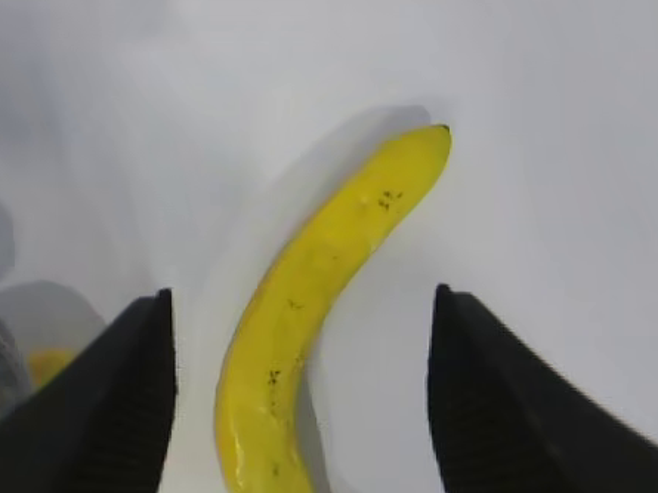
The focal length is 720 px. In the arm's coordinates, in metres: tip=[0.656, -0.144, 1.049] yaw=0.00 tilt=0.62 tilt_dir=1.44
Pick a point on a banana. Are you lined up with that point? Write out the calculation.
Banana: pixel (305, 353)
Going straight down, the gripper lands at: (248, 332)
Error right in the picture ~ 0.025 m
Error up in the picture ~ -0.009 m
Picture right, in the arm's axes = (cos(yaw), sin(yaw)) = (cos(0.00), sin(0.00)) = (1.000, 0.000)
Picture up, in the arm's axes = (-sin(yaw), cos(yaw)) = (0.000, 1.000)
Move = error right * picture right + error up * picture up = 0.025 * (1.000, 0.000) + (-0.009) * (0.000, 1.000) = (0.025, -0.009) m
Target = tip + move = (0.656, -0.144) + (0.025, -0.009) = (0.681, -0.153) m
Distance to move = sqrt(0.025**2 + (-0.009)**2) = 0.027 m
Lined up (within 0.02 m)? 0.027 >= 0.02, so no
